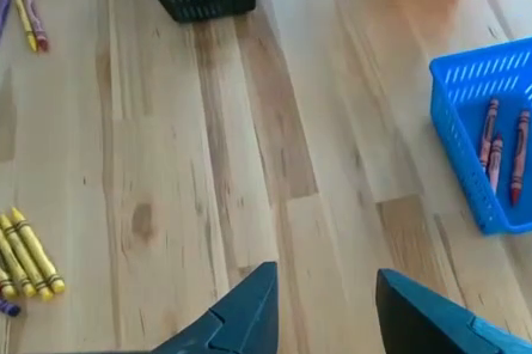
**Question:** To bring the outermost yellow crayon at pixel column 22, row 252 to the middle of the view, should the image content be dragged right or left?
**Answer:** right

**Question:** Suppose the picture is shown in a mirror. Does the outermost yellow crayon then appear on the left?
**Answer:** no

